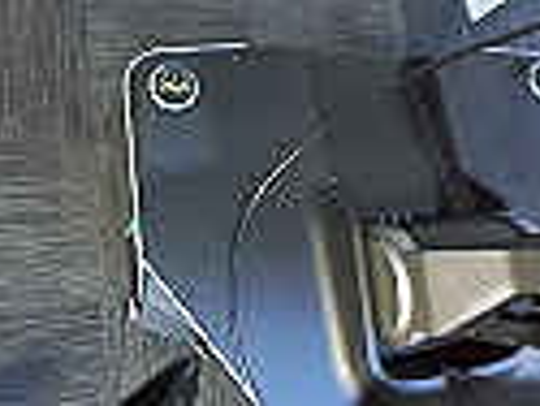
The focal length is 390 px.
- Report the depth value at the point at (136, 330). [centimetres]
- 64.5 centimetres.
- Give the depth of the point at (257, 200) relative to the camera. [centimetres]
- 43.6 centimetres.
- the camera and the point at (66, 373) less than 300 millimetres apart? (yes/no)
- No.
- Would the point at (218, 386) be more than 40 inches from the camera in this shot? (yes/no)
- No.
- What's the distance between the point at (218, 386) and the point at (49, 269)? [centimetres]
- 35.6 centimetres.
